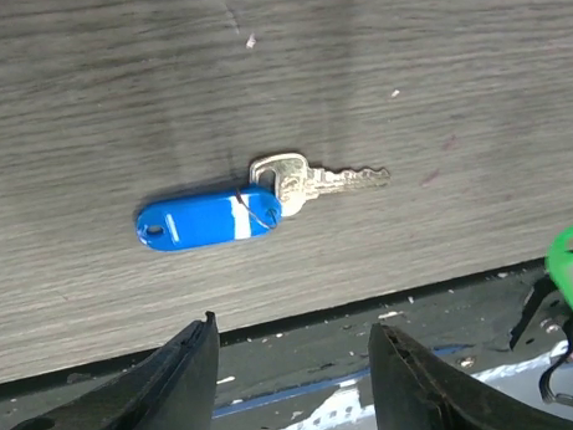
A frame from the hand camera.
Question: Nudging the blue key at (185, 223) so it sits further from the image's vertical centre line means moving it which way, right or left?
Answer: left

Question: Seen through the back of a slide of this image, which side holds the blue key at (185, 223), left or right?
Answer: right

